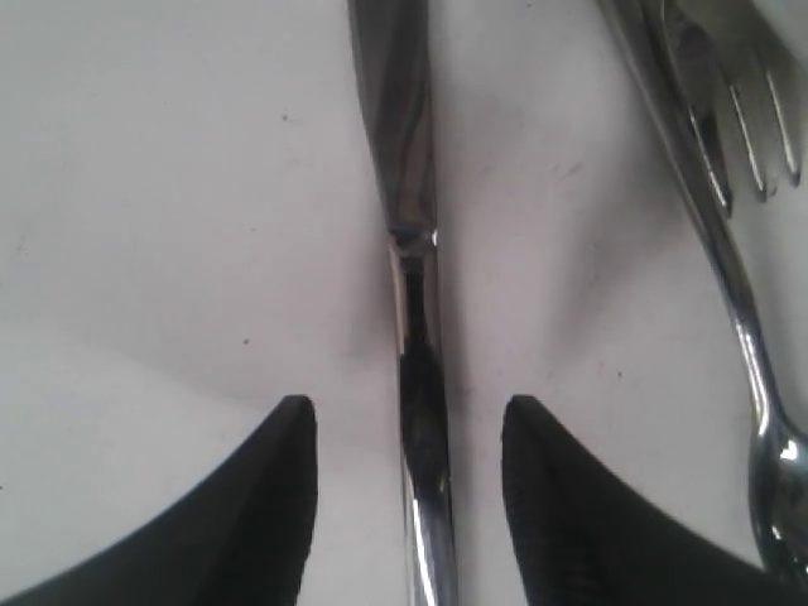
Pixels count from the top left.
What lateral offset separates the steel table knife at [388, 28] from the gripper's fingertips in millimetres?
Answer: The horizontal offset in the image from the tool tip to the steel table knife at [388, 28] is 5mm to the left.
Please tell me the depth of the steel table knife at [388, 28] as seen from the camera. Answer in millimetres.
Answer: The camera's distance to the steel table knife at [388, 28] comes out to 136mm.
Give the vertical distance between the gripper's pointing direction and the steel table knife at [388, 28] in the hand-mounted camera view. Answer in millimetres.
Answer: In the gripper frame, the vertical correction needed to align with the steel table knife at [388, 28] is 74mm up.
